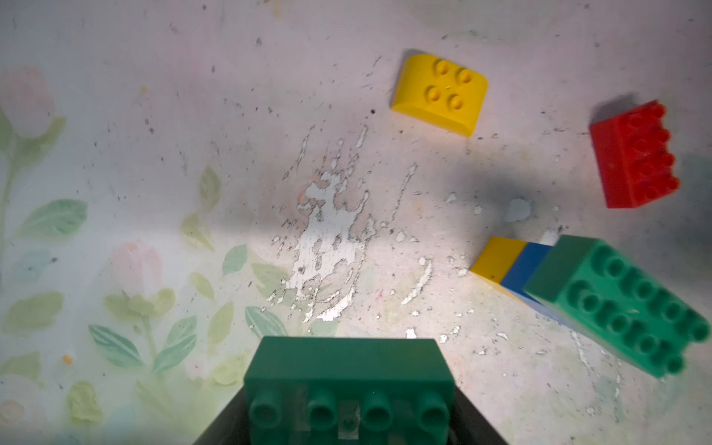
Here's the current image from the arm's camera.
Query: how far away is the yellow round-topped brick at (439, 92) from the camera in this shot
(Unit: centimetres) Round it.
Result: About 16cm
Query: How far back from the lens is the dark green oblong lego brick at (349, 379), in centimetres? Round it.
Result: About 7cm
Query: How much does the yellow round-topped brick at (439, 92) measure along its longest side, in centimetres? Round it.
Result: About 6cm
